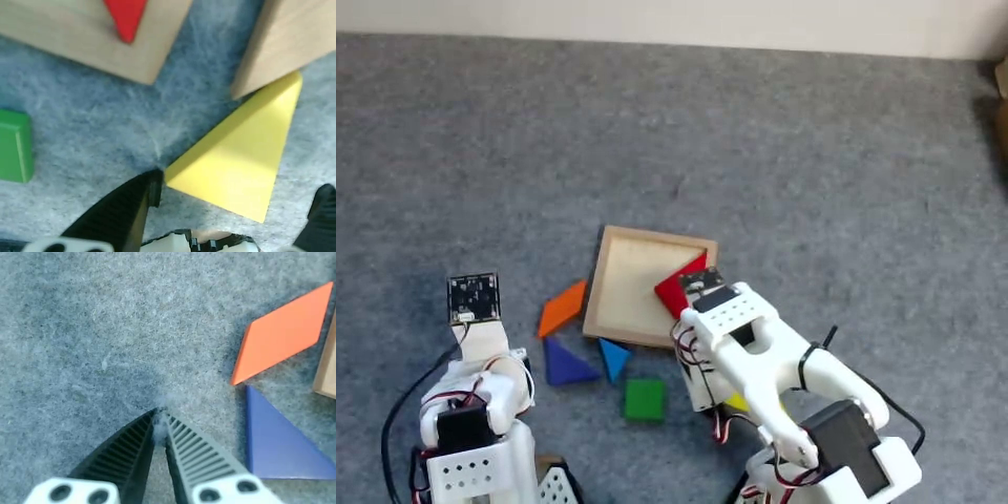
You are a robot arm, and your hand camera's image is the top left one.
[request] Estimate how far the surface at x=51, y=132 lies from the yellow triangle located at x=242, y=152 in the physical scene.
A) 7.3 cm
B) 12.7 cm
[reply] A)
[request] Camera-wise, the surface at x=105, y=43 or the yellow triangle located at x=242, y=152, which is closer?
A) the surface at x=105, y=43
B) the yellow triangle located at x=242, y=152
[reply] A)
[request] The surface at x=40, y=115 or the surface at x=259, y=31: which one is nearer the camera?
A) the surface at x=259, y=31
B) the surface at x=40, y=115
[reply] A)
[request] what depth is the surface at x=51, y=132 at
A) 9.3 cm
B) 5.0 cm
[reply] A)
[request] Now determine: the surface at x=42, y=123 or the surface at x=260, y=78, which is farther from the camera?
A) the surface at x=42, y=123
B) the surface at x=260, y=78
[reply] A)
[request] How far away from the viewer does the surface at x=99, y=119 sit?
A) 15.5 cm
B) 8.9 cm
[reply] B)
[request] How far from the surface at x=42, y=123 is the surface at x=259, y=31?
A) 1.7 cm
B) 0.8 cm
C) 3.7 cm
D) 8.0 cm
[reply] D)
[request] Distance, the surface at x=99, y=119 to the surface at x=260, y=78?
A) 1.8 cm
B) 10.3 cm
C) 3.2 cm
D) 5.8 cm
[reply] D)
